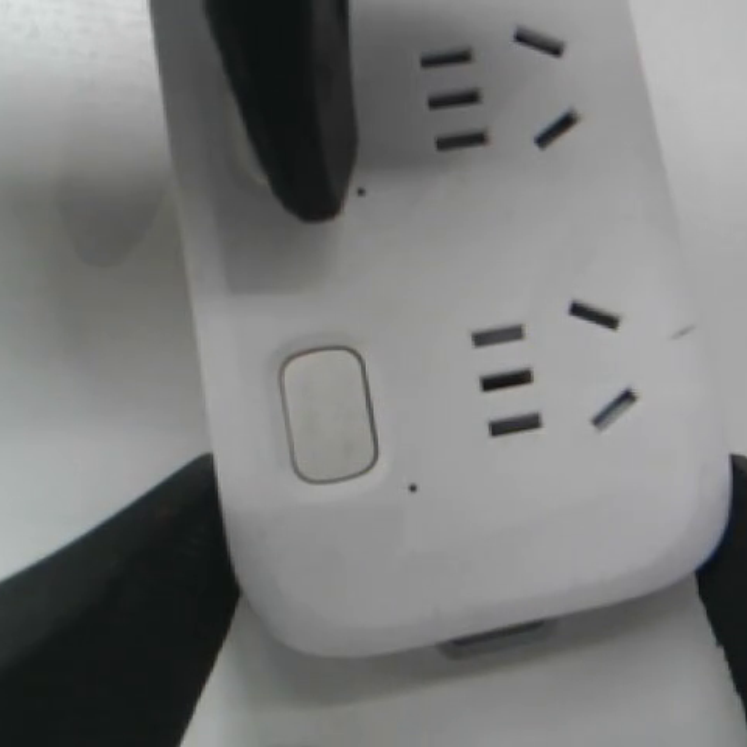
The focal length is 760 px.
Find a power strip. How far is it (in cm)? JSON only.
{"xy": [462, 413], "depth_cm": 10.3}
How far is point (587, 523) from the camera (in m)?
0.103
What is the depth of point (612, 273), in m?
0.108
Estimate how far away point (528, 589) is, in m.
0.100
